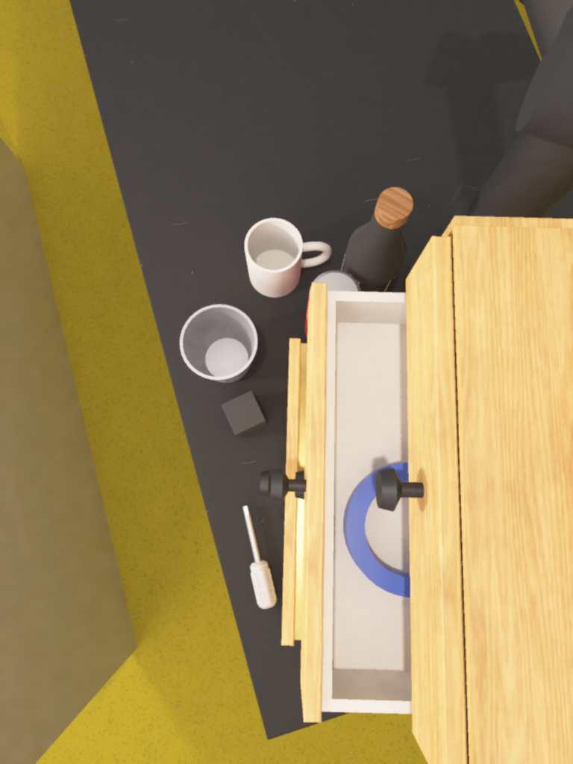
Input: The spot at <239, 420> — depth? [centimeters] Just the number.
Output: 61.5
Input: What's the depth to the mug at <277, 254>? [centimeters] Just the number.
Output: 68.9
Input: Length of the straight line joining the cup at <218, 343> and the screwdriver at <260, 571>? [centimeters] Just the number.
Output: 27.4
Input: Would you say the cup at <218, 343> sits under 42 centimetres away from the camera? Write 1 for yes and 0 for no.
Output: 0
Input: Is the screwdriver at <260, 571> at less than 130 centimetres from the camera? Write 1 for yes and 0 for no.
Output: 1
Input: Quick one: depth of the cube at <243, 414>? [centimeters] Just the number.
Output: 61.6
Input: Next: the spot at <79, 476> or the spot at <243, 409>, which is closer to the camera?
Output: spot at <243, 409>
